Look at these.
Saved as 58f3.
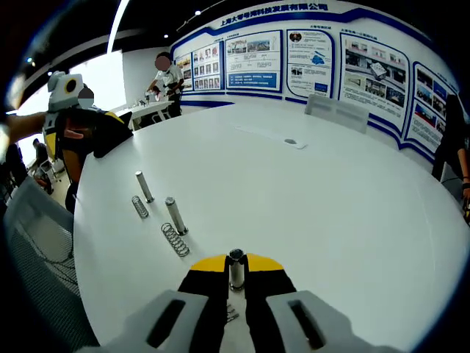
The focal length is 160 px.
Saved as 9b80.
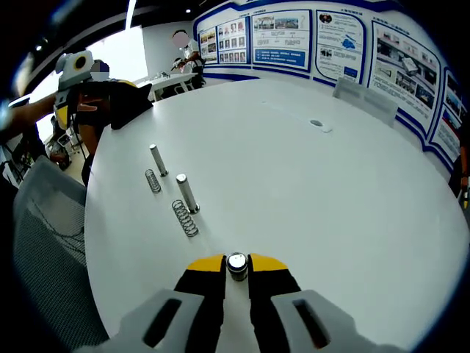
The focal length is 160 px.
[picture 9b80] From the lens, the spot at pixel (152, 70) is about two hundred ninety-five centimetres away.
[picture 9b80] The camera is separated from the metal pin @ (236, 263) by eleven centimetres.
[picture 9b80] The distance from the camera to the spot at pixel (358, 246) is fourteen centimetres.
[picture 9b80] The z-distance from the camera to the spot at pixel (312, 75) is one hundred fifty-eight centimetres.
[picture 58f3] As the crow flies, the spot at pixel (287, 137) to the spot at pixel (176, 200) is thirty-nine centimetres.
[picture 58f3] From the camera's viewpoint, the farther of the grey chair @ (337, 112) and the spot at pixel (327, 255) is the grey chair @ (337, 112).
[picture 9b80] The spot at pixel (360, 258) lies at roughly thirteen centimetres from the camera.
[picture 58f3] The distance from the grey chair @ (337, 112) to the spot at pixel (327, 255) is ninety-three centimetres.
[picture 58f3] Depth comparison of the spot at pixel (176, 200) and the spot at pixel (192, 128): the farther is the spot at pixel (192, 128).
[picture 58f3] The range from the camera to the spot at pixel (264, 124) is sixty centimetres.
